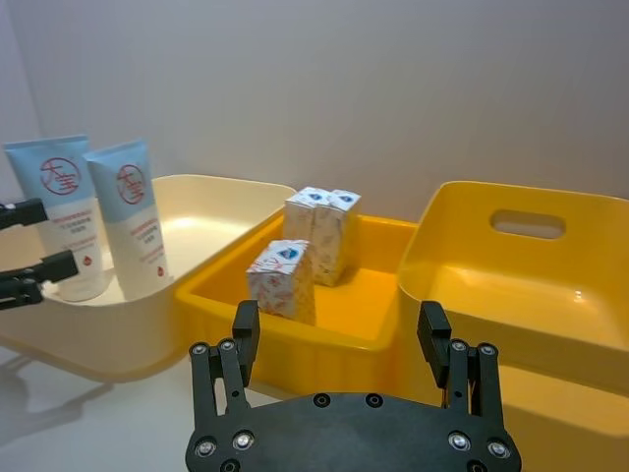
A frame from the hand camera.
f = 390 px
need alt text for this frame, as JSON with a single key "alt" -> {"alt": "Robot gripper facing cream and yellow bins holding tubes and small patterned cartons"}
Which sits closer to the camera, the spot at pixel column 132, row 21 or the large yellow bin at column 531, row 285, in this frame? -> the large yellow bin at column 531, row 285
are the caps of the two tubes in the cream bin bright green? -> No, the tubes' caps are white.
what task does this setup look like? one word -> Sorting
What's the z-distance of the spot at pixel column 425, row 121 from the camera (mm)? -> around 464 millimetres
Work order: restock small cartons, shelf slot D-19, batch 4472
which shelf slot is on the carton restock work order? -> The shelf slot is D-19.
